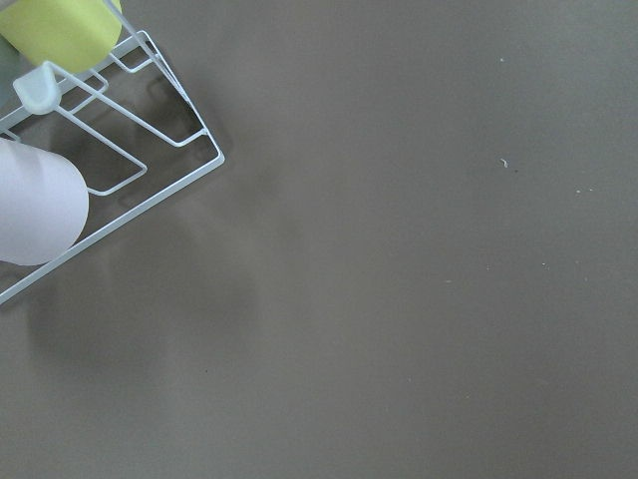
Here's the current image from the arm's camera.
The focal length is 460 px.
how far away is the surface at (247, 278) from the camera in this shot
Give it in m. 0.374 meters
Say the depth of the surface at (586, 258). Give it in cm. 36.2 centimeters
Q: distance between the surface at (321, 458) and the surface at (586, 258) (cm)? 25.7 centimeters
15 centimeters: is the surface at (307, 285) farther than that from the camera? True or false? true
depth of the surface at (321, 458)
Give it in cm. 35.5 centimeters
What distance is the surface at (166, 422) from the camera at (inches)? 14.4 inches
